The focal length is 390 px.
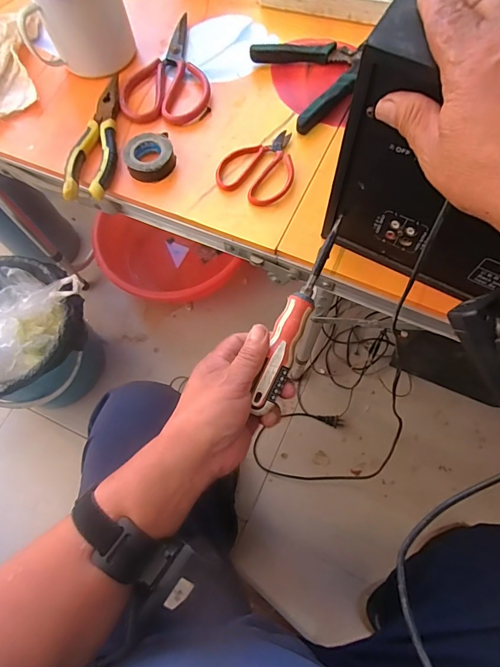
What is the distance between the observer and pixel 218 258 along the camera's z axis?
1.028 meters

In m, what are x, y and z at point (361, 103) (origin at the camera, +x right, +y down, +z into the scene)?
(0.074, -0.151, 0.264)

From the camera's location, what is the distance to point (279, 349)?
13.50 inches

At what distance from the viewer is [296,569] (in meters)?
0.746

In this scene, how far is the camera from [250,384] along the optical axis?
32.5cm

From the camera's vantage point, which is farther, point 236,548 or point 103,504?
point 236,548

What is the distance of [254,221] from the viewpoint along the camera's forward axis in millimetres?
419

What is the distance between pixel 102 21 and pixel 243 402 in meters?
0.479

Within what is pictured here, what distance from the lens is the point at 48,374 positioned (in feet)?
2.459

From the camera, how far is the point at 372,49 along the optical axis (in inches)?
9.21

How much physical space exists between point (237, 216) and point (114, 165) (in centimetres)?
15.5

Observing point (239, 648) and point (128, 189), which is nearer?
point (239, 648)

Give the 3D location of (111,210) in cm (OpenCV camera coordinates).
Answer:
(-16.6, -14.7, 47.9)

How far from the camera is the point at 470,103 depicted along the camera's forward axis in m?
0.192

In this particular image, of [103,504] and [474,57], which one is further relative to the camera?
[103,504]

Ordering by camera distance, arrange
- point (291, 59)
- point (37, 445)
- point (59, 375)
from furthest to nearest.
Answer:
point (37, 445), point (59, 375), point (291, 59)

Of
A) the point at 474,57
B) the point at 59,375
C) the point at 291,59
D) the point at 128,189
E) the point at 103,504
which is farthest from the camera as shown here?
the point at 59,375

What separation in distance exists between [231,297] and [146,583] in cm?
75.5

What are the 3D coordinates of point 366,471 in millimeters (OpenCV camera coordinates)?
(245, 292, 814)

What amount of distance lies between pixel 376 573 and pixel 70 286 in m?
0.795

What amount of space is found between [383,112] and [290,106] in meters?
0.264

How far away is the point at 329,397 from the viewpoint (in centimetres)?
87.9

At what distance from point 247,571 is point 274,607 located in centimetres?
7.9
